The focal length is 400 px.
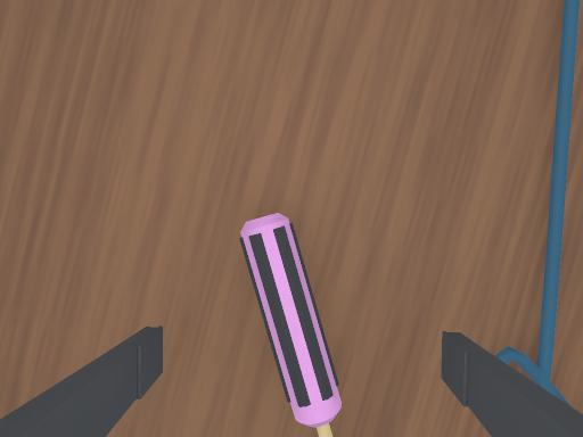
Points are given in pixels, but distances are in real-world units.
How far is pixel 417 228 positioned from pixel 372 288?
0.029 m

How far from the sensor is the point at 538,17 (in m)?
0.150

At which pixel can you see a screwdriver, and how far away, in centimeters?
(292,320), 13.8 centimeters

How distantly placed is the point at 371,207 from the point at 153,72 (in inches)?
3.92

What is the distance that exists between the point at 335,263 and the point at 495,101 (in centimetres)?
8.7

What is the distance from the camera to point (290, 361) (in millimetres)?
138

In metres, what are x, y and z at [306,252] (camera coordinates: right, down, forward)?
(0.006, 0.013, 0.156)

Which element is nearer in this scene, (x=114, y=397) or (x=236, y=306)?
(x=114, y=397)

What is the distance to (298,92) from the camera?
0.503 ft

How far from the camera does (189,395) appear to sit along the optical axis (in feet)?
0.523

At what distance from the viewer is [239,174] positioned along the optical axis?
0.155m

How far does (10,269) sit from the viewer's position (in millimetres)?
159

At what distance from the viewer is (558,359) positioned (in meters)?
0.155

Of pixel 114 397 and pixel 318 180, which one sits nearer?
pixel 114 397

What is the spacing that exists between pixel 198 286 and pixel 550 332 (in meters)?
0.135

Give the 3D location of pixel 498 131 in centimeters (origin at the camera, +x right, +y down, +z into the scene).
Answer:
(7.9, -3.3, 15.2)

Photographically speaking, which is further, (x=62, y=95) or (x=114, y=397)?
(x=62, y=95)

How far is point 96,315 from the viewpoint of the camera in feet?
0.522
